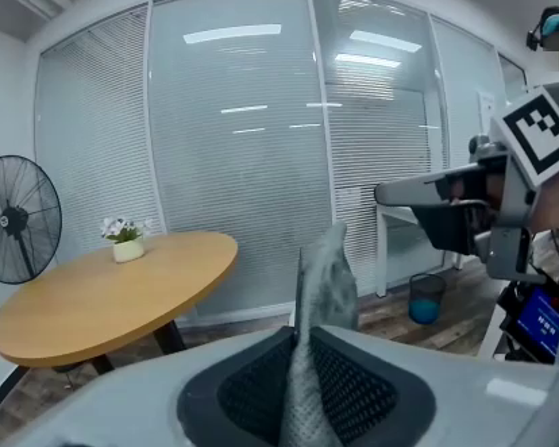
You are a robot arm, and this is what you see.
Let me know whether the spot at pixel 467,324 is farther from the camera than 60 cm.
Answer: yes
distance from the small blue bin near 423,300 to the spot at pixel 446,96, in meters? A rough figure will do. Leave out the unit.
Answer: 1.64
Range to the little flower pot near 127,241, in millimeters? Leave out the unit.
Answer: 732
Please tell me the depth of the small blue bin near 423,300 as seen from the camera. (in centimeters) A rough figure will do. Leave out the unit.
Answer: 104
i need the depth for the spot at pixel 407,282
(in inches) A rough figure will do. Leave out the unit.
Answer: 59
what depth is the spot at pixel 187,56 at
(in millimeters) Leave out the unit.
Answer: 1020
